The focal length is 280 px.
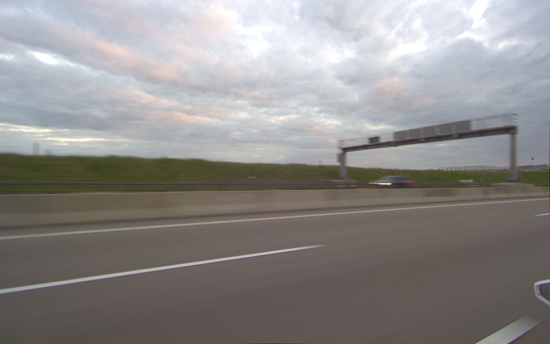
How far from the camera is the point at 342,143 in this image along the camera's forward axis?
4158cm

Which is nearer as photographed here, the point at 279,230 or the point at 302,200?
the point at 279,230

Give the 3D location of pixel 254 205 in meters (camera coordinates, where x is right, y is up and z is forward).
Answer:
(-0.87, -1.13, 10.66)

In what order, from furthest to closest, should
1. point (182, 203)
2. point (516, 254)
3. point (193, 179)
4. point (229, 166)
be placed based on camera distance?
point (229, 166) > point (193, 179) > point (182, 203) > point (516, 254)

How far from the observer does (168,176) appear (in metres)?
30.5

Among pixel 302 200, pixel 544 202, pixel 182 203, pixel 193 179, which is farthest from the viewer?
pixel 193 179

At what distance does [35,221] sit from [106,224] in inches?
64.2

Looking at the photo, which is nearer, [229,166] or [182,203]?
[182,203]

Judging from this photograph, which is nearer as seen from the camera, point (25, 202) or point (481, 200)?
point (25, 202)

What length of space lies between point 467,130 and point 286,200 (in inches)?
914

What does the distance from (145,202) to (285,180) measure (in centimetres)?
2940

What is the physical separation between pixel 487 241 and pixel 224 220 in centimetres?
695

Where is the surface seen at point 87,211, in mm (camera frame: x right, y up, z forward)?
(-5390, -1035, 8018)

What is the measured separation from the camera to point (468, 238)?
23.1 feet

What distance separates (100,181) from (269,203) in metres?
22.5

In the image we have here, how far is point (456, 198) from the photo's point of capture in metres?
17.7

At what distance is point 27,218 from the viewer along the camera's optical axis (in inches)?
287

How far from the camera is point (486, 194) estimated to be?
2001 centimetres

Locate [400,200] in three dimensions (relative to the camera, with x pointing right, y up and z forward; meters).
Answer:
(6.63, -1.34, 15.11)

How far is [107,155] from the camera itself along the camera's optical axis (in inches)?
1200

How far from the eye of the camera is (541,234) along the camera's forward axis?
772cm

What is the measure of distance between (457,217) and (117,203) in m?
11.7

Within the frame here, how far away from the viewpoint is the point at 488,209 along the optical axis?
43.5 ft
